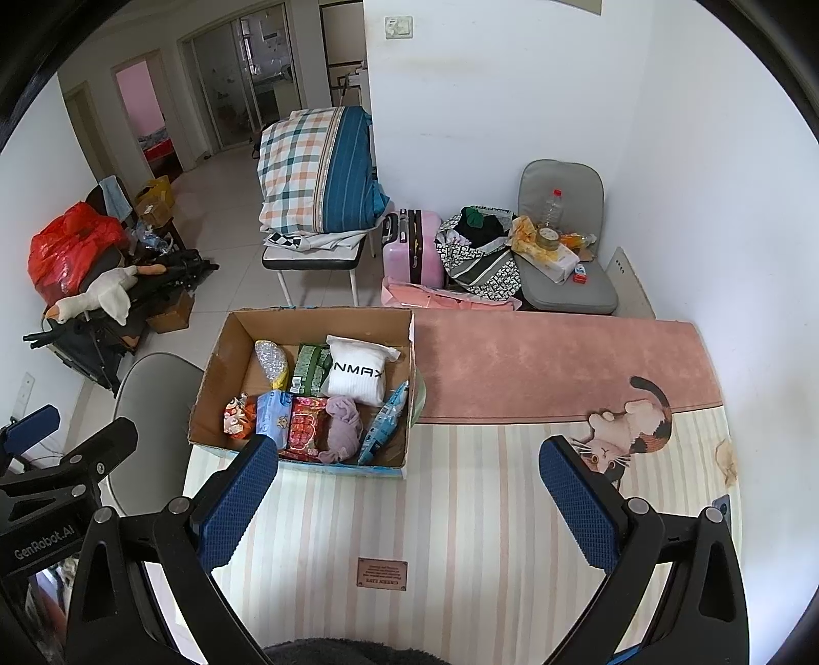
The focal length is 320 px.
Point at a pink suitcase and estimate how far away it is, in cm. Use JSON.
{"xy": [408, 231], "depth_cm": 113.5}
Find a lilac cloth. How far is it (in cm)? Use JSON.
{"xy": [345, 425], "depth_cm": 45.8}
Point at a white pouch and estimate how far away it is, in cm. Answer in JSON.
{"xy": [357, 372], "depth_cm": 49.2}
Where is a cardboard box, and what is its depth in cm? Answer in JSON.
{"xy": [174, 317], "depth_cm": 149.5}
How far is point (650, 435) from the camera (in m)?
0.462
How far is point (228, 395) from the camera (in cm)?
50.0
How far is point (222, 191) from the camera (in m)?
2.507
